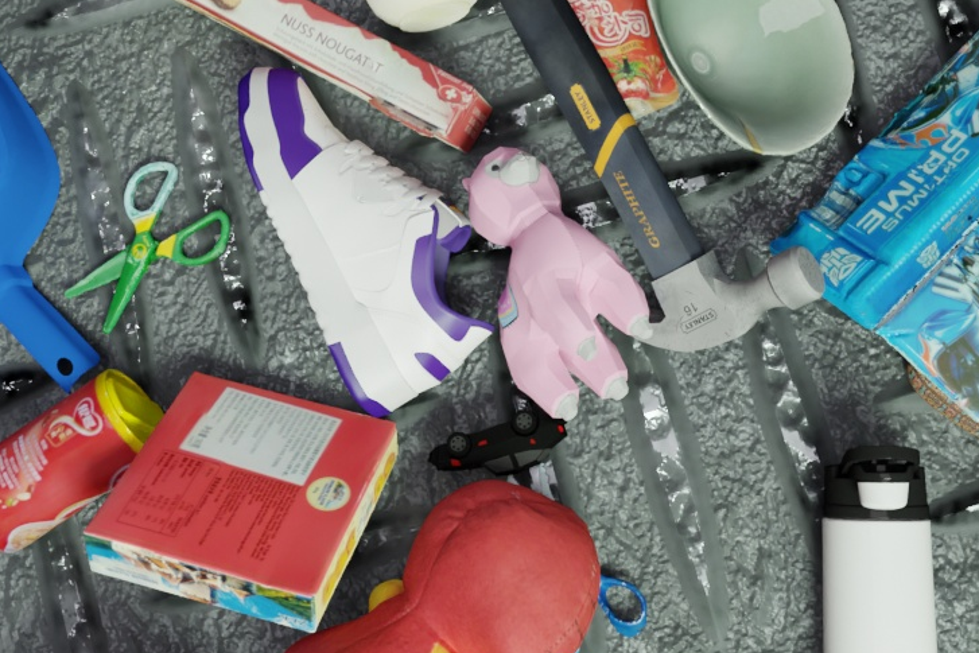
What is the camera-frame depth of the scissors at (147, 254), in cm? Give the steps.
Opposite edges: (222, 209), (105, 333)
Physical size parallel to the image plane ≈ 11.7 cm
Apparent size = √((222 - 105)² + (333 - 209)²) = 170 px
Focal length ≈ 1240 px
Depth = focal length · physical size / apparent size = 1240 · 11.7 / 170 = 85.3 cm
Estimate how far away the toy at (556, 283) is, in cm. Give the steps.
Opposite edges: (501, 146), (570, 421)
Physical size parallel to the image plane ≈ 17.6 cm
Apparent size = √((570 - 501)² + (421 - 146)²) = 284 px
Depth = focal length · physical size / apparent size = 1240 · 17.6 / 284 = 76.8 cm
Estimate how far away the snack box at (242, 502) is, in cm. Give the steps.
Opposite edges: (121, 476), (359, 542)
Physical size parallel to the image plane ≈ 15.3 cm
Apparent size = √((359 - 121)² + (542 - 476)²) = 247 px
Depth = focal length · physical size / apparent size = 1240 · 15.3 / 247 = 76.8 cm
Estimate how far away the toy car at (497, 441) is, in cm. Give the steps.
Opposite edges: (434, 467), (565, 423)
Physical size parallel to the image plane ≈ 8.9 cm
Apparent size = √((565 - 434)² + (467 - 423)²) = 138 px
Depth = focal length · physical size / apparent size = 1240 · 8.9 / 138 = 80.0 cm
